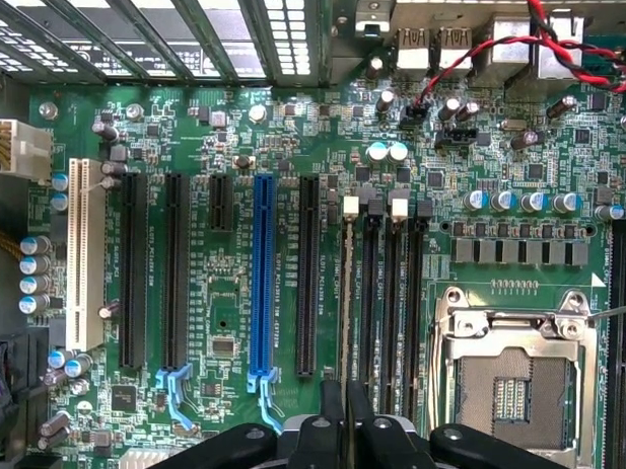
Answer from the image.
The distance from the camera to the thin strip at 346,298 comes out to 18cm.
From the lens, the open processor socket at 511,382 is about 18cm away.
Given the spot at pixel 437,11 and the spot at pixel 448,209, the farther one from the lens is the spot at pixel 448,209.
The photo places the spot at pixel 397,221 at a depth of 17cm.
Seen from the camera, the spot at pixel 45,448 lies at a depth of 18cm.
